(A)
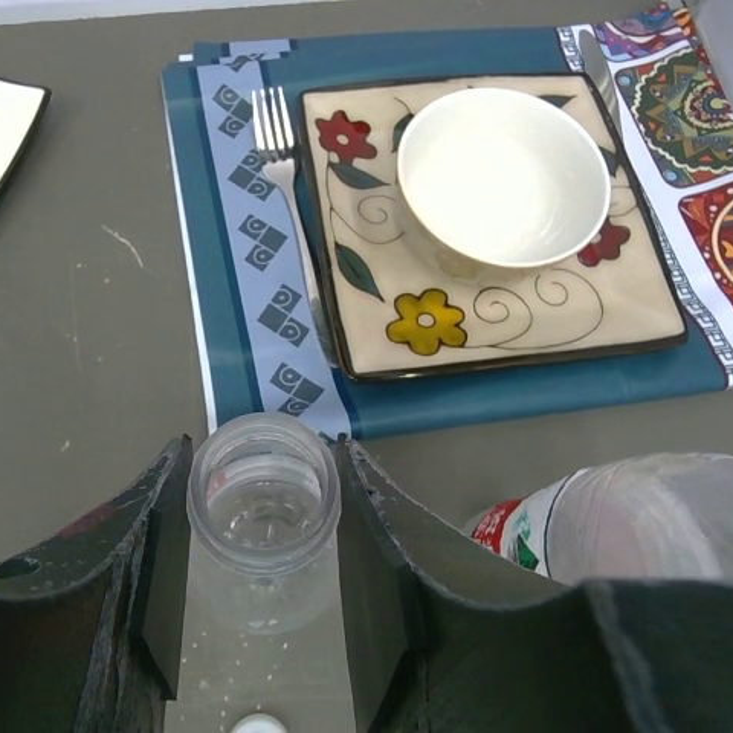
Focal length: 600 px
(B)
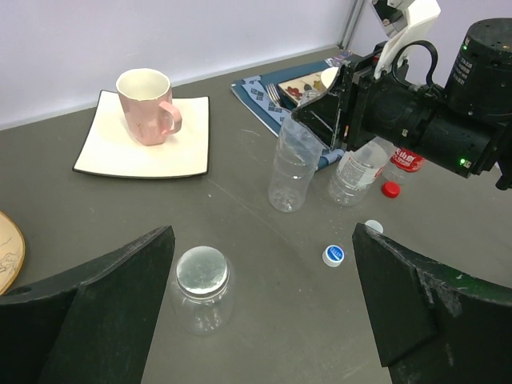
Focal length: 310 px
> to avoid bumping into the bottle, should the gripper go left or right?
Left.
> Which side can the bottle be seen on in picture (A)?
Right.
